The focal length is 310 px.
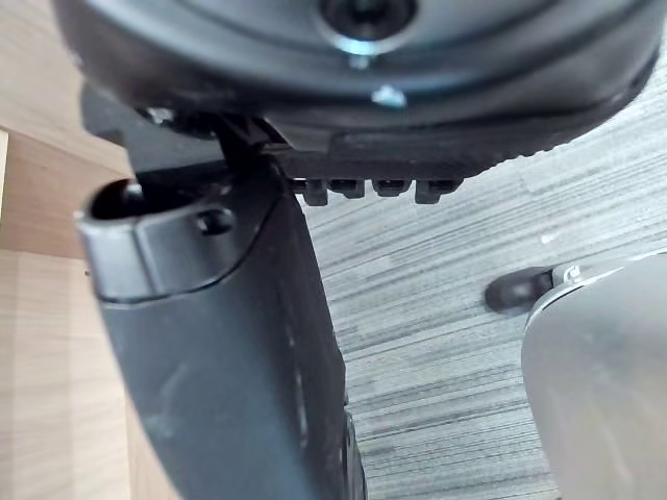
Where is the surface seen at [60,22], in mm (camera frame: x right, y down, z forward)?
(-39, -33, 43)

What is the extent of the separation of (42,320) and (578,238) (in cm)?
96.5

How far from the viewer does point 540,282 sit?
51.4cm

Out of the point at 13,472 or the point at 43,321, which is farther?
the point at 43,321

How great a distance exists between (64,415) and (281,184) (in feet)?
2.599

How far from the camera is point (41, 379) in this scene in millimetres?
557

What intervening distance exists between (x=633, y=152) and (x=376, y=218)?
1.451 ft

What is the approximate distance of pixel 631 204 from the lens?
1.649ft

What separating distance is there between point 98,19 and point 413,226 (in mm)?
622

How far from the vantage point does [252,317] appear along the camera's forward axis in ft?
0.171

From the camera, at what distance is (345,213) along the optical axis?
2.289 feet

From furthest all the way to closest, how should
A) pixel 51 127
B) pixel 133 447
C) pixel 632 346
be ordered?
pixel 133 447 → pixel 51 127 → pixel 632 346

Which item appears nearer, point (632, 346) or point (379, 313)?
point (632, 346)

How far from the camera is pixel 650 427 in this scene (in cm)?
13.9

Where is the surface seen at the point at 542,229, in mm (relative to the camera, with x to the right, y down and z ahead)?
(350, -43, 546)

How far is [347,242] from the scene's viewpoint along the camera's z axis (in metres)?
0.685

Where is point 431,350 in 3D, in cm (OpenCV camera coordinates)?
(17.0, 17.8, 58.4)

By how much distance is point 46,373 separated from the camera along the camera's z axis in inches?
22.39

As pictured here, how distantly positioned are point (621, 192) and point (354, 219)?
0.463 metres

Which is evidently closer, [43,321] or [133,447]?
[43,321]

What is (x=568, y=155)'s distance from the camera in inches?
21.60

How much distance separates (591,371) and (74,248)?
821 mm

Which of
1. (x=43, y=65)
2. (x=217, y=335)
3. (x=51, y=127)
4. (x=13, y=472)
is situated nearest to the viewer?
(x=217, y=335)
